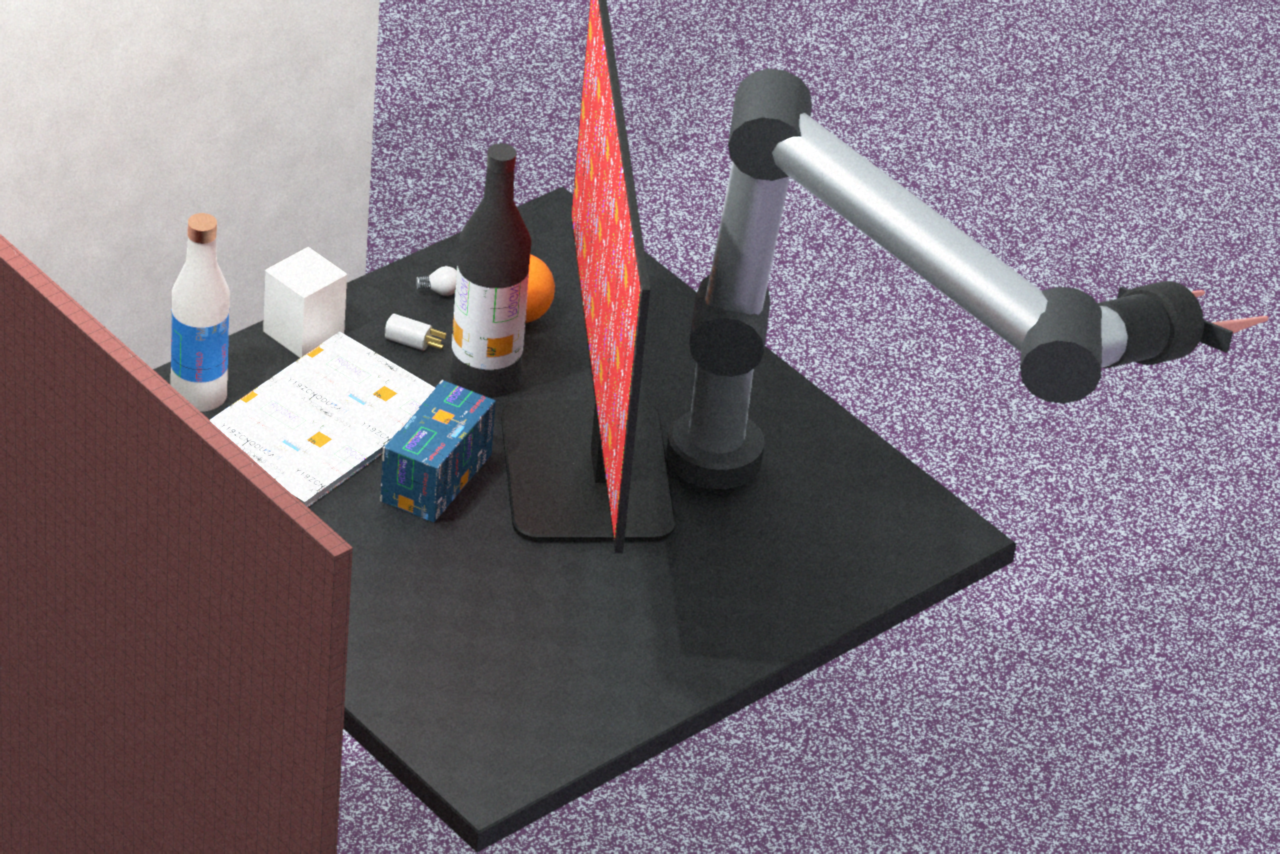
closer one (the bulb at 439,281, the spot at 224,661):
the spot at 224,661
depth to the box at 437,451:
4.7 m
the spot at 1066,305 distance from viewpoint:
4.3 m
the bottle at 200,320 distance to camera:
4.7 m
